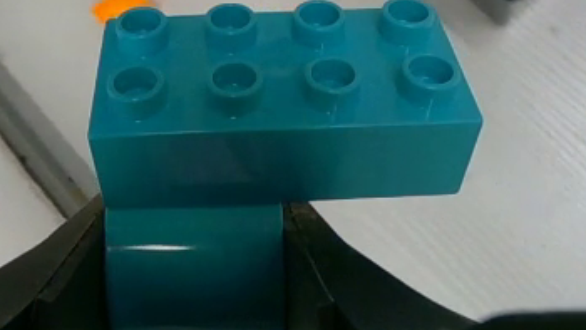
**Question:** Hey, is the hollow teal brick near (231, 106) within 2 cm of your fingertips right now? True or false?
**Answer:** false

